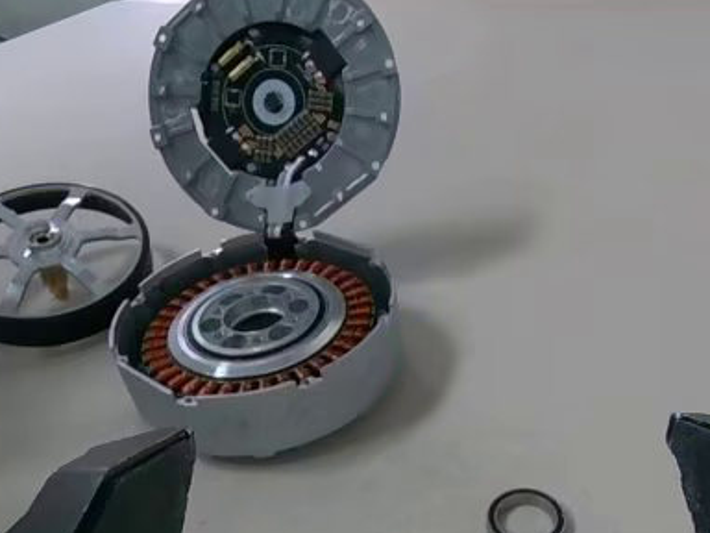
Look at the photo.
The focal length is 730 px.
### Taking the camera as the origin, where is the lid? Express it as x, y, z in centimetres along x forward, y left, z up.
25.2, 2.6, 9.6

